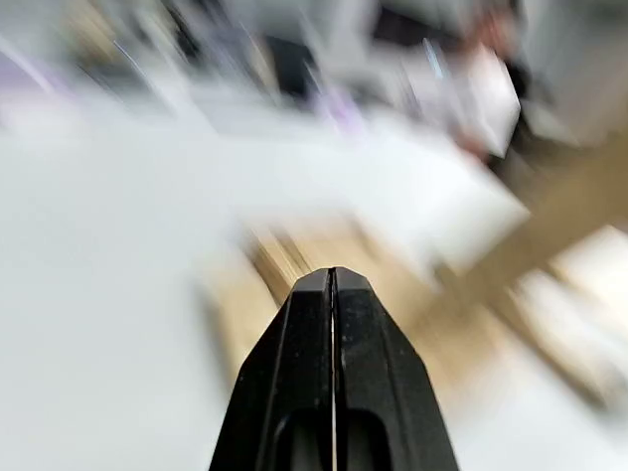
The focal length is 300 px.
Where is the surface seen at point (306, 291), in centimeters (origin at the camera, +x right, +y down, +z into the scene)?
(-0.2, 1.5, 7.7)

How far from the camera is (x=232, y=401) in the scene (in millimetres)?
56

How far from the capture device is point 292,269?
27.6cm

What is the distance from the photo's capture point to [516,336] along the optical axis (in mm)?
296

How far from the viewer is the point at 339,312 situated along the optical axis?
6.9 centimetres

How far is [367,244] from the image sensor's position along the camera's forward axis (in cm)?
34.8

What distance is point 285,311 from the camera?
7.2 cm

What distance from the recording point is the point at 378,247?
13.83 inches

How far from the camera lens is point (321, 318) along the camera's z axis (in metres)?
0.07

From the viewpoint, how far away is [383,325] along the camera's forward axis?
0.07 metres
